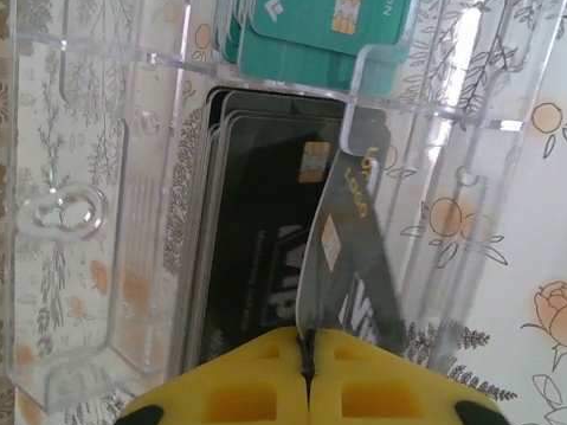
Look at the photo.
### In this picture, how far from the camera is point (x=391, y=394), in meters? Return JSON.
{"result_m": 0.072}

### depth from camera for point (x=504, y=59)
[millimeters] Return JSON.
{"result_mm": 132}

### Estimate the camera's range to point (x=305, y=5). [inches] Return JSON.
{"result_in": 4.1}

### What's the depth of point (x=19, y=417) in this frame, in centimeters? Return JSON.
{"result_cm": 39.9}

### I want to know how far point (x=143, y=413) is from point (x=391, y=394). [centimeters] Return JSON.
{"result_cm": 3.6}

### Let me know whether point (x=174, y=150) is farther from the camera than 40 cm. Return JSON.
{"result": false}

